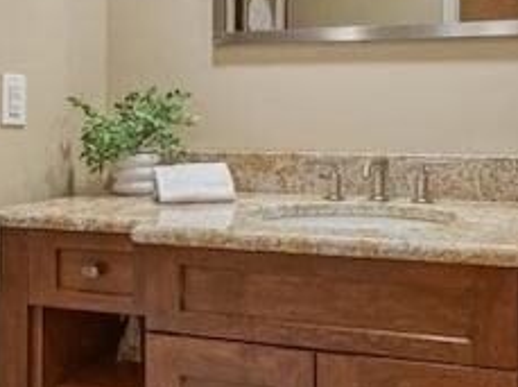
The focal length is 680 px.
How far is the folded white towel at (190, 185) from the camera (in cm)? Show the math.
Endpoints: (154, 184), (234, 182)
True size ~ 19.5 cm
Apparent size = sqrt((234 - 154)**2 + (184 - 182)**2) = 80 px
Distance from the camera = focal length * true size / apparent size = 680 * 19.5 / 80 = 165.8 cm
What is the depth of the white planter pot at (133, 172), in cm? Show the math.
Endpoints: (111, 174), (154, 174)
True size ~ 11.2 cm
Apparent size = 154 - 111 = 43 px
Distance from the camera = focal length * true size / apparent size = 680 * 11.2 / 43 = 177.1 cm
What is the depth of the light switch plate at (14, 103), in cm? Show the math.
Endpoints: (13, 73), (13, 128)
True size ~ 13.3 cm
Apparent size = 128 - 73 = 55 px
Distance from the camera = focal length * true size / apparent size = 680 * 13.3 / 55 = 164.4 cm
